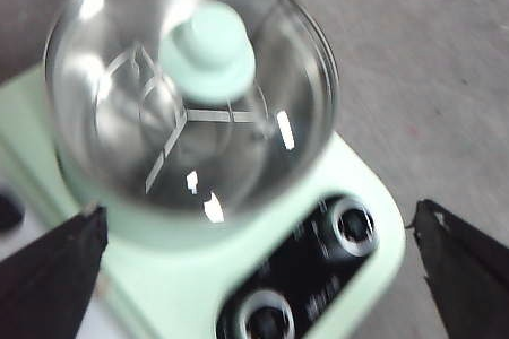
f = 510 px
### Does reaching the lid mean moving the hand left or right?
left

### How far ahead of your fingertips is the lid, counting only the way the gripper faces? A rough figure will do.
13 cm

